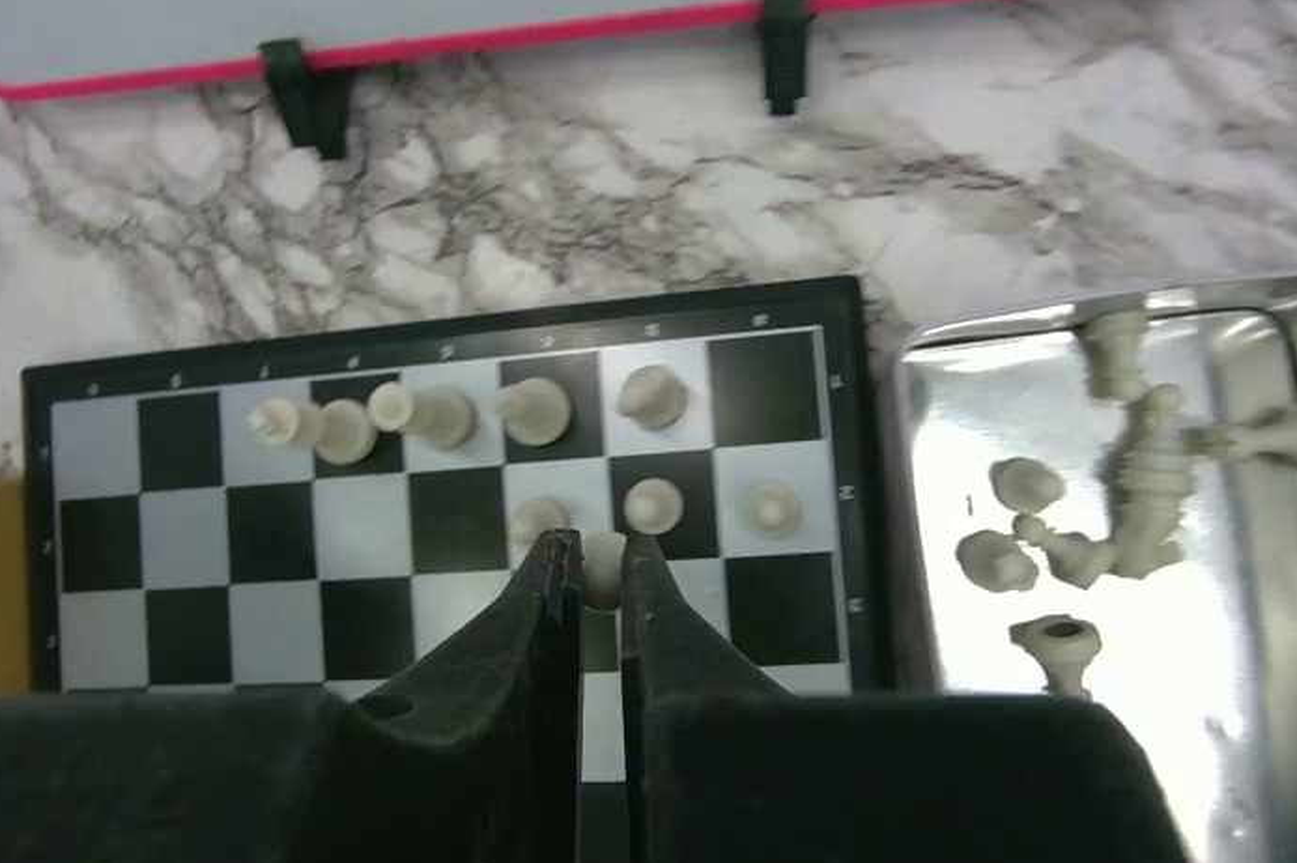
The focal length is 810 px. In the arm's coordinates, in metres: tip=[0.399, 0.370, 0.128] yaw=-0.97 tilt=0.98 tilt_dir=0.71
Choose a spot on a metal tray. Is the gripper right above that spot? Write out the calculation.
Metal tray: pixel (1254, 673)
Spot straight below the gripper: (673, 540)
Offset right in the picture ≈ 0.162 m
Offset up in the picture ≈ -0.037 m
Picture right, in the arm's axes = (cos(yaw), sin(yaw)) = (cos(-0.97), sin(-0.97)) = (0.565, -0.825)
Picture up, in the arm's axes = (-sin(yaw), cos(yaw)) = (0.825, 0.565)
Move = offset right · picture right + offset up · picture up = 0.162 · (0.565, -0.825) + (-0.037) · (0.825, 0.565) = (0.061, -0.155) m
Goal = tip + move = (0.399, 0.370) + (0.061, -0.155) = (0.460, 0.215) m
Length of the move = √(0.061² + (-0.155)²) = 0.167 m
Lined up (within 0.02 m)? 0.167 ≥ 0.02, so no
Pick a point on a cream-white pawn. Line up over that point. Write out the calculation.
Cream-white pawn: pixel (428, 413)
Spot straight below the gripper: (673, 540)
Offset right in the picture ≈ -0.070 m
Offset up in the picture ≈ 0.038 m
Picture right, in the arm's axes = (cos(yaw), sin(yaw)) = (cos(-0.97), sin(-0.97)) = (0.565, -0.825)
Picture up, in the arm's axes = (-sin(yaw), cos(yaw)) = (0.825, 0.565)
Move = offset right · picture right + offset up · picture up = -0.070 · (0.565, -0.825) + 0.038 · (0.825, 0.565) = (-0.008, 0.079) m
Goal = tip + move = (0.399, 0.370) + (-0.008, 0.079) = (0.391, 0.449) m
Length of the move = √((-0.008)² + 0.079²) = 0.079 m
Lined up before moving (within 0.02 m)? 0.079 ≥ 0.02, so no
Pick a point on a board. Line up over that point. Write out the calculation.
Board: pixel (247, 566)
Spot straight below the gripper: (673, 540)
Offset right in the picture ≈ -0.135 m
Offset up in the picture ≈ -0.008 m
Picture right, in the arm's axes = (cos(yaw), sin(yaw)) = (cos(-0.97), sin(-0.97)) = (0.565, -0.825)
Picture up, in the arm's axes = (-sin(yaw), cos(yaw)) = (0.825, 0.565)
Move = offset right · picture right + offset up · picture up = -0.135 · (0.565, -0.825) + (-0.008) · (0.825, 0.565) = (-0.083, 0.107) m
Goal = tip + move = (0.399, 0.370) + (-0.083, 0.107) = (0.316, 0.477) m
Length of the move = √((-0.083)² + 0.107²) = 0.135 m
Lined up before moving (within 0.02 m)? 0.135 ≥ 0.02, so no
